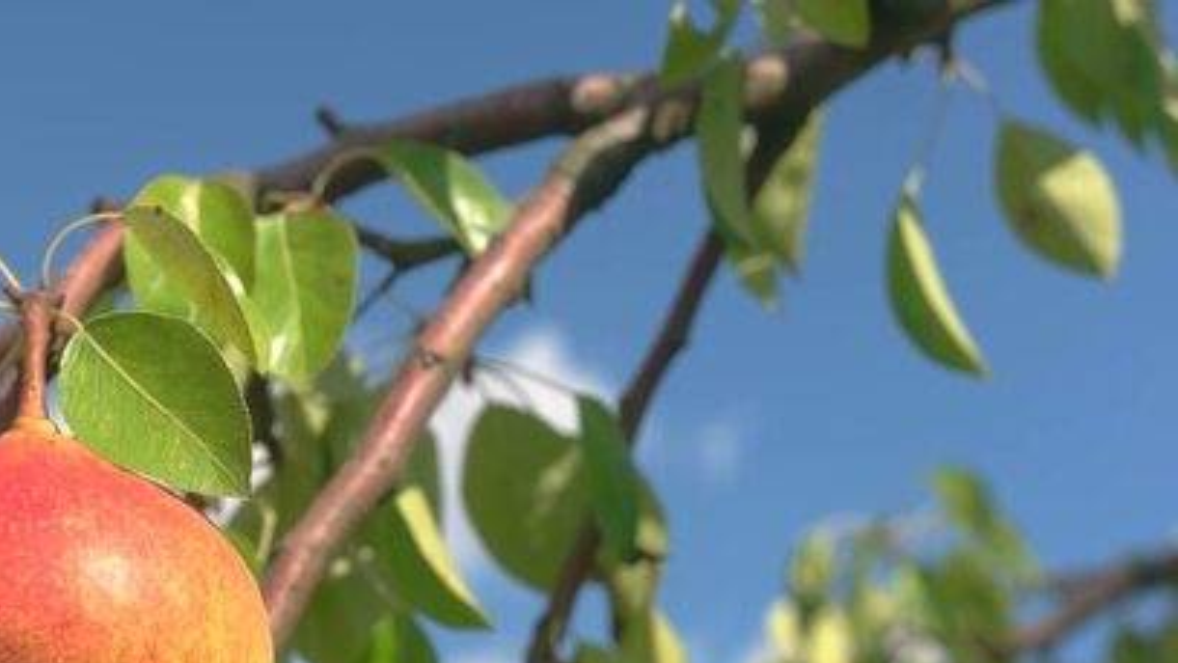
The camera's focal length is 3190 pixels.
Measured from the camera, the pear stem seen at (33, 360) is 58.5 centimeters away.
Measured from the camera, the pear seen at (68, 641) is 51.8 centimeters away.
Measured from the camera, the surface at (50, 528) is 53.0 centimeters away.
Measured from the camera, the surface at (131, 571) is 52.6 centimeters away.
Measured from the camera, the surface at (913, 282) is 87.5 centimeters away.
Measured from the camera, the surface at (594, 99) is 88.2 centimeters away.
